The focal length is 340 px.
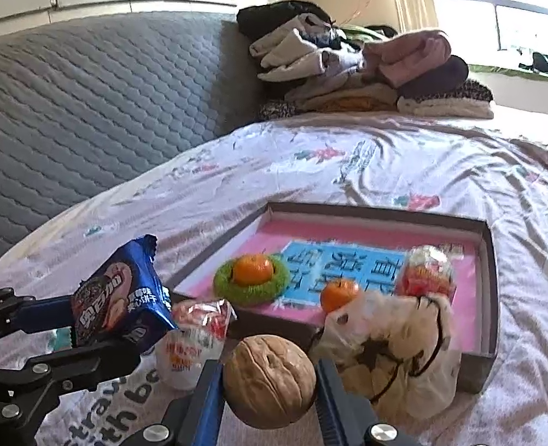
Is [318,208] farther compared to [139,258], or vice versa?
[318,208]

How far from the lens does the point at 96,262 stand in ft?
1.49

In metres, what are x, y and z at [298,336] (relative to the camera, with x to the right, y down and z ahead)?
(0.019, 0.083, 0.239)

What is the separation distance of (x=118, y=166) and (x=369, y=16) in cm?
241.1

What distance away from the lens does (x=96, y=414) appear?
0.21 meters

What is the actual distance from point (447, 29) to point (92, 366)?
2919 mm

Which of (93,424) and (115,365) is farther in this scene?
(93,424)

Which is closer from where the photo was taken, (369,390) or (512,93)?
(369,390)

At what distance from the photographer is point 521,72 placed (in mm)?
1965

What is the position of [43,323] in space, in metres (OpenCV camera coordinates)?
(-0.136, 0.053, 0.157)

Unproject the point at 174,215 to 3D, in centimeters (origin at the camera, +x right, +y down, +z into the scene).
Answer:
(-17.1, -1.6, 56.4)

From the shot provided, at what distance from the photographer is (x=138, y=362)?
0.14 meters

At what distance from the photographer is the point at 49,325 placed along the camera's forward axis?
0.16 metres

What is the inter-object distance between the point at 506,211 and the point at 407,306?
13.85 inches

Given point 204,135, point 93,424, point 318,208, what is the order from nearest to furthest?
point 93,424 < point 318,208 < point 204,135

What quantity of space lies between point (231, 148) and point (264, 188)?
34.9cm

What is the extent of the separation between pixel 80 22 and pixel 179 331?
105.3 centimetres

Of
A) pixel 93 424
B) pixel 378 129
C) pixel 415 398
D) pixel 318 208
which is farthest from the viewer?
pixel 378 129

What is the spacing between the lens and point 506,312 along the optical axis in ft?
0.79

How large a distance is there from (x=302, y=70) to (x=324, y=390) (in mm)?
1381

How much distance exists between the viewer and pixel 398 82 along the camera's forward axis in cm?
112.1

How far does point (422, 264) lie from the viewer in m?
0.25

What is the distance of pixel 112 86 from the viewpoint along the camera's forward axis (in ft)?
2.86
